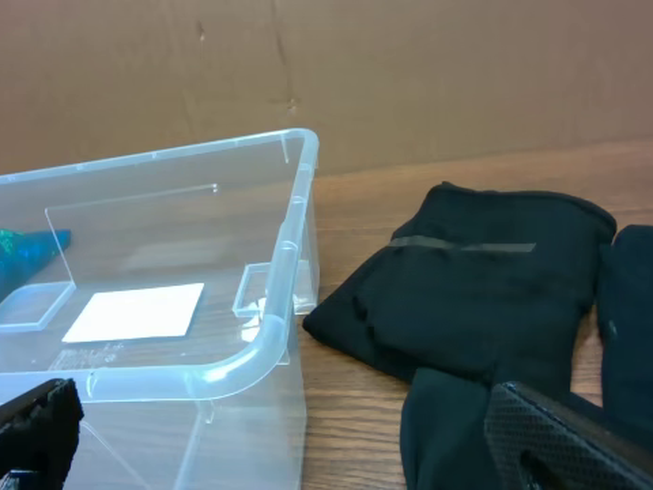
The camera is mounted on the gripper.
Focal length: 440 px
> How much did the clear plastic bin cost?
The photo doesn't show what the bin cost, so I can't tell.
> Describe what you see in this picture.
A clear plastic bin with a white card and a shiny blue-green item in it sits on a wooden surface beside some dark folded fabric, with parts of a black gripper at the bottom edge.
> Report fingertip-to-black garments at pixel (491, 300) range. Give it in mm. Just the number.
238
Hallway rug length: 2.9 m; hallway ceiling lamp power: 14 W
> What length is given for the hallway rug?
The hallway rug is given as 2.9 m long.
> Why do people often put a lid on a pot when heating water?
A lid traps heat and steam, so the water boils sooner.
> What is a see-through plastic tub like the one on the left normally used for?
Storing and organizing items.
